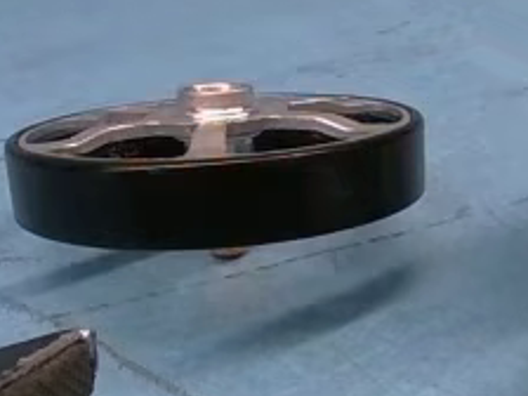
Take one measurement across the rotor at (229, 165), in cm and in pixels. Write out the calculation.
True size ≈ 8.1 cm
Edge pixels: (8, 174), (423, 158)
Size in pixels = √((423 − 8)² + (174 − 158)²) = 415 px
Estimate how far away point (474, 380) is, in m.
0.17
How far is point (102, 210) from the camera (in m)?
0.17
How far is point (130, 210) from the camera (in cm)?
16.4
